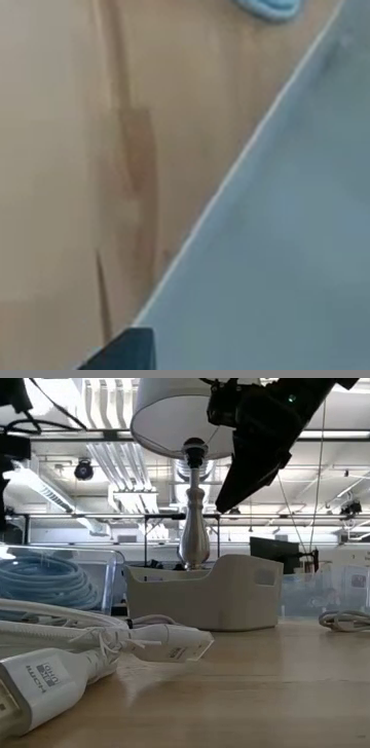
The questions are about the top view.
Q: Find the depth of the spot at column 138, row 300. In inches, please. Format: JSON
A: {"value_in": 9.8}
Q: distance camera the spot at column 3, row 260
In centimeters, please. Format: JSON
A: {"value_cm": 25.0}
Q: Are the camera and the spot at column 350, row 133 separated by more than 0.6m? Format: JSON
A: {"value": false}
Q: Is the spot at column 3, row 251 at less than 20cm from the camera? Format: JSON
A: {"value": false}
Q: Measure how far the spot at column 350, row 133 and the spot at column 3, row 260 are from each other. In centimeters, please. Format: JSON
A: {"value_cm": 12.7}
